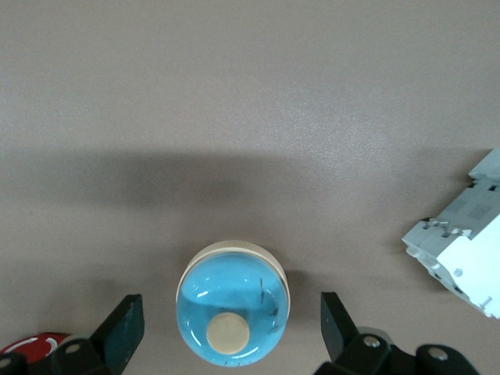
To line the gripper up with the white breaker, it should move 10 centimeters right and 4 centimeters up.
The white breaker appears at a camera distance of 14 centimeters.
